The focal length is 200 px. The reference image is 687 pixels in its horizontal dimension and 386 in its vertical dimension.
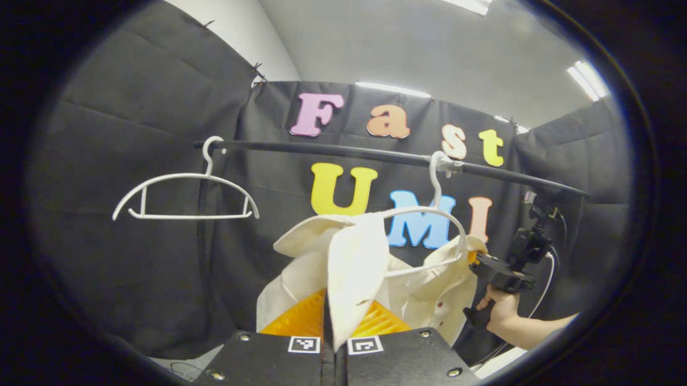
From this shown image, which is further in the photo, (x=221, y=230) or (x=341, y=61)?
(x=341, y=61)

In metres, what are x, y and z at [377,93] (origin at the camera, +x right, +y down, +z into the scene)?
(0.214, -0.680, 1.053)

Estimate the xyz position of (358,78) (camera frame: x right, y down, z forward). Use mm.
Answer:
(231, -1831, 2362)

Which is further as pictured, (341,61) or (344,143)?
(341,61)

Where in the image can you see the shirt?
(364, 271)

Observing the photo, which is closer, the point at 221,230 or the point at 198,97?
the point at 198,97

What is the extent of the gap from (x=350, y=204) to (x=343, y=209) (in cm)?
4.2

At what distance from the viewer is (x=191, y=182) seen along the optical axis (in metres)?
0.792

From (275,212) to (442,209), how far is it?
839mm

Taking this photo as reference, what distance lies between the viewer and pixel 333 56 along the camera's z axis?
76.53 inches

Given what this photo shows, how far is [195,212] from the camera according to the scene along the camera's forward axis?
0.829 m

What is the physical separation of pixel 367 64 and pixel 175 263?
2.856m

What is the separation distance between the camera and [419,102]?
1.024m

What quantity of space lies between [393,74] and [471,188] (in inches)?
81.86

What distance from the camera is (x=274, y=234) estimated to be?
920 millimetres

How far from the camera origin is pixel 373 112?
1027 mm

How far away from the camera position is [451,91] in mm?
2044

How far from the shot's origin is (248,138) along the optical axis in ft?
3.403
